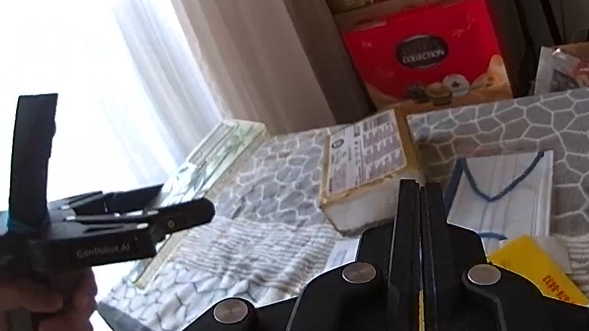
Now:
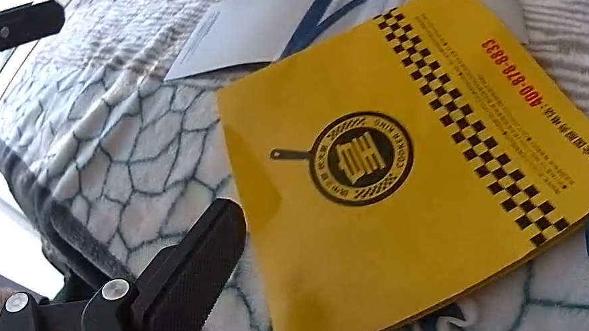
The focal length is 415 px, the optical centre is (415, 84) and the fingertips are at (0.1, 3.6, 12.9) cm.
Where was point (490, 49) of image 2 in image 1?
[547, 282]
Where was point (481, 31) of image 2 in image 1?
[541, 270]
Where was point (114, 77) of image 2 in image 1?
[260, 291]
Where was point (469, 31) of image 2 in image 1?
[534, 271]
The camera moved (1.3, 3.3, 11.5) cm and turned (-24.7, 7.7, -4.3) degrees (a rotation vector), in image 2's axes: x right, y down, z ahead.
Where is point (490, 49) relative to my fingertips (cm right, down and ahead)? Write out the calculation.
Same point in image 1: (547, 282)
Lens distortion: too large to triangulate
Depth by eye ≈ 16.2 cm
Right of the camera = (x - centre x) × depth / focal length = (490 - 415) × 16.2 / 415 = 2.9 cm
Down from the camera = (y - centre y) × depth / focal length = (49 - 84) × 16.2 / 415 = -1.4 cm
From the fingertips = (right, down, depth) - fingertips = (2.9, -1.4, 16.2) - (0.1, 3.6, 12.9) = (2.8, -5.0, 3.3) cm
Between the fingers? no
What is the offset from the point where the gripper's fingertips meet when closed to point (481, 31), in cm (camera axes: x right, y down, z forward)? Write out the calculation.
Same point in image 1: (541, 270)
Lens distortion: too large to triangulate
Depth by eye ≈ 16.8 cm
Right of the camera = (x - centre x) × depth / focal length = (481 - 415) × 16.8 / 415 = 2.7 cm
Down from the camera = (y - centre y) × depth / focal length = (31 - 84) × 16.8 / 415 = -2.1 cm
From the fingertips = (right, down, depth) - fingertips = (2.7, -2.1, 16.8) - (0.1, 3.6, 12.9) = (2.6, -5.7, 3.9) cm
Between the fingers? no
